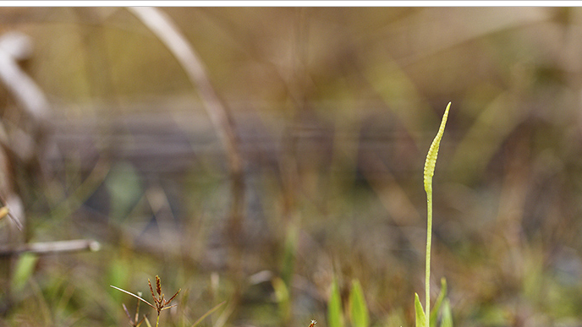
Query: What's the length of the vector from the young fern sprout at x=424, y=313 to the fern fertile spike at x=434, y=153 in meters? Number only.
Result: 0.046
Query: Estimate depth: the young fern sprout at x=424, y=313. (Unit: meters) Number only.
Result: 0.181
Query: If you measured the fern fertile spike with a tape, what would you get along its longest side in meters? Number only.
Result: 0.025
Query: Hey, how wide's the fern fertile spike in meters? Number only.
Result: 0.003
